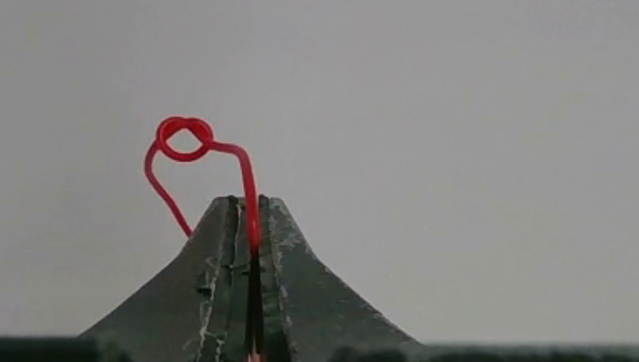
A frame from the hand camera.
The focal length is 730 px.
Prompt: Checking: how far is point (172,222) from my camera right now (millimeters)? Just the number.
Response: 313

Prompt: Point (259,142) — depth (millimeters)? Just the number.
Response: 282

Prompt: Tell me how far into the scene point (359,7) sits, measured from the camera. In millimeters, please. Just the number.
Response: 241

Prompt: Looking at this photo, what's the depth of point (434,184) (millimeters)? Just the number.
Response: 315

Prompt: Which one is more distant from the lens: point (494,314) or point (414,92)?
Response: point (494,314)

